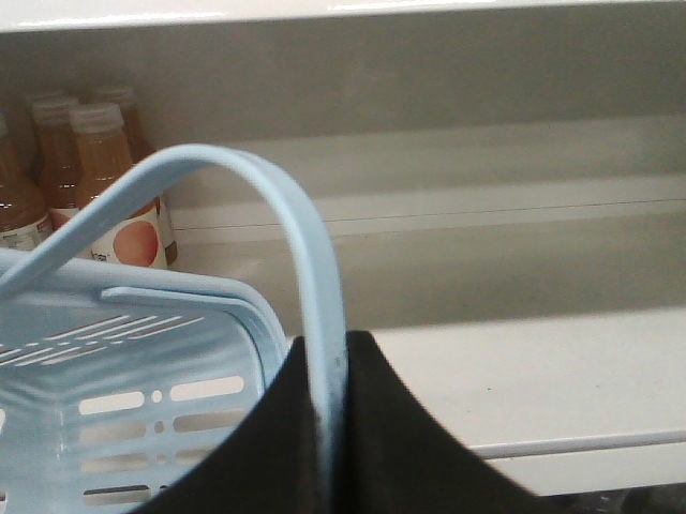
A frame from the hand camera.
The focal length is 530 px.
Operator: Find the depth of the basket at (x=140, y=375). Report lengths in mm. Leave out the unit.
Robot: 331
Operator: How far is the basket at (x=140, y=375) away from the white shelf at (x=536, y=375) in mm? Leave out the unit.
Robot: 290
Operator: What's the z-distance of the white shelf at (x=536, y=375) from the camera in mm? Leave out the unit.
Robot: 411
Operator: Distance from the spot at (x=442, y=422) to the spot at (x=78, y=242) in mm? Leave out the unit.
Robot: 286
Operator: Camera distance of the spot at (x=527, y=179) in mm? Leave out the unit.
Robot: 658
Operator: Could you estimate how far the spot at (x=511, y=26) is from the camera in mm? Leave out the unit.
Robot: 546
Operator: Is the spot at (x=442, y=422) more remote from the camera than the spot at (x=228, y=231)?
Robot: no
Operator: From this vantage point, how far off is the spot at (x=55, y=107) in mm? Leave out the unit.
Robot: 461
